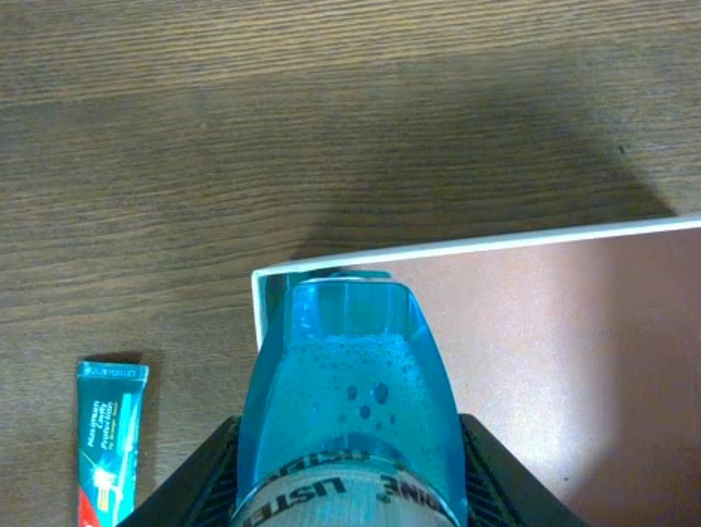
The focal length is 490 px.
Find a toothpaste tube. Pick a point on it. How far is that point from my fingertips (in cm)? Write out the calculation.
Where the fingertips would meet: pixel (351, 441), depth ≈ 9.5 cm
Toothpaste tube: pixel (109, 447), depth ≈ 21.6 cm
Forward = object depth − fingertip depth = 21.6 − 9.5 = 12.1 cm
Right of the fingertips ≈ -11.0 cm
Down from the fingertips ≈ 4.6 cm
Distance = √(forward² + right² + down²) = √(12.1² + (-11.0)² + 4.6²) = 17.0 cm
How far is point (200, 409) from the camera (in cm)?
23.0
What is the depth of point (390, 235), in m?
0.229
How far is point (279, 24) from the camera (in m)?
0.224
